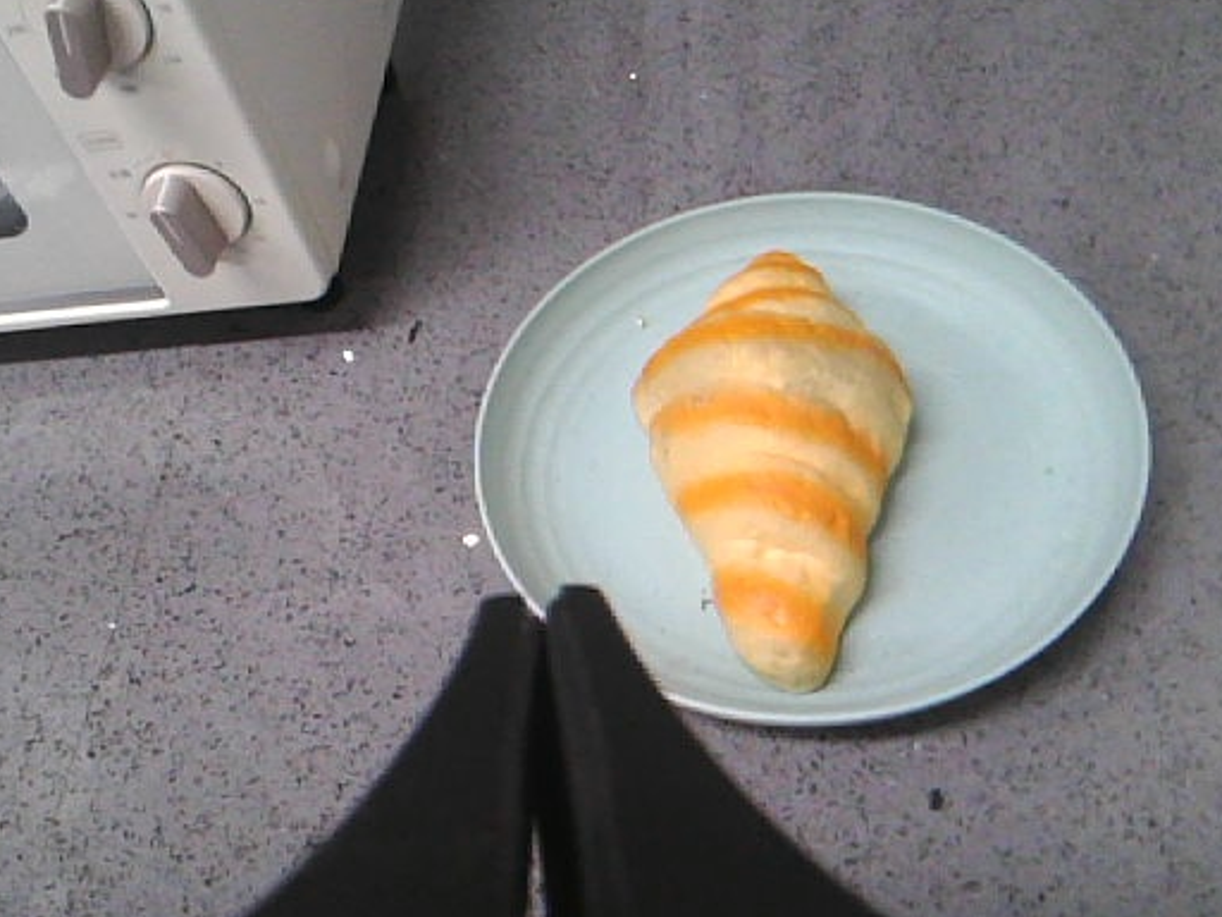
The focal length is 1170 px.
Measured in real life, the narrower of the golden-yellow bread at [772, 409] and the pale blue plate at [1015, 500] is the golden-yellow bread.
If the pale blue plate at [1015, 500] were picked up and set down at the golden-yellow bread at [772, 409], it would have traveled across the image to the left.
